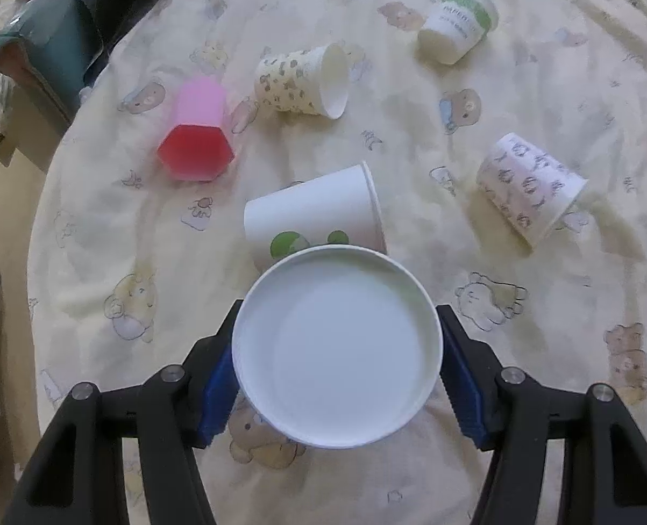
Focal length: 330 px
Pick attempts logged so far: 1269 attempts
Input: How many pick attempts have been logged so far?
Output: So far, 1269 attempts have been logged.
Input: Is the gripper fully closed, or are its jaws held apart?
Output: Held apart, around a cup
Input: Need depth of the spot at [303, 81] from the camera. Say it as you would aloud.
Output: twenty-four centimetres
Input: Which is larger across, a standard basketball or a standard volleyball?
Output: A standard basketball is larger across than a standard volleyball.
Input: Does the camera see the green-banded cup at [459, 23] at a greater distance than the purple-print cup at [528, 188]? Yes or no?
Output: yes
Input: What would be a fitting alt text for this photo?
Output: A black and blue gripper holds a white-rimmed container above a cartoon-print cloth scattered with cups.
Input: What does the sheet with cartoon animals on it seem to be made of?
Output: It seems to be made of soft, wrinkled fabric.
